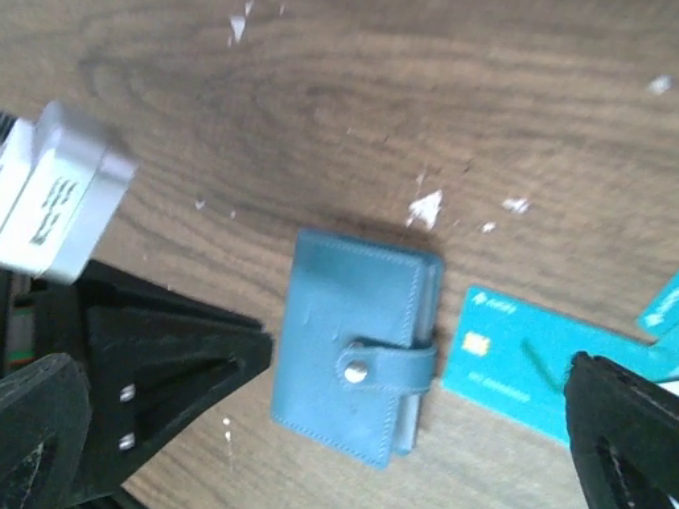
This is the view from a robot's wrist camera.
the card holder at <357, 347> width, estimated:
8 cm
